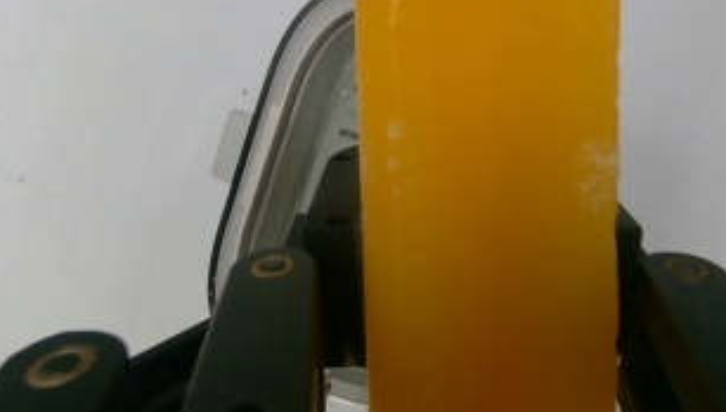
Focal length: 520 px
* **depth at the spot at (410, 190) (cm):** 7.1
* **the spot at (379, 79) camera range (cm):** 7.1
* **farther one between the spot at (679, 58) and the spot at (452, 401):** spot at (679, 58)
